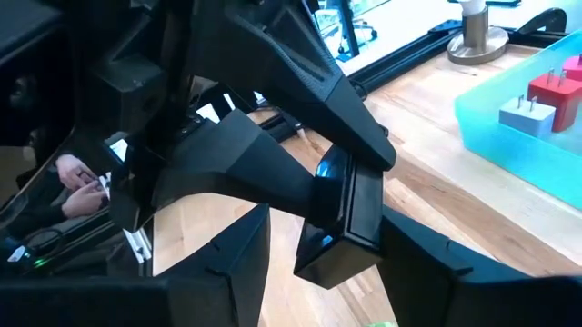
For lining up with the red block at (558, 94), which lateral direction is correct for the gripper?
Right
i want the red block at (558, 94) where the white charger block at (530, 121) is. how far left/right, up/down and forward/back in camera terms?
Left by 0.042 metres; down by 0.032 metres; back by 0.012 metres
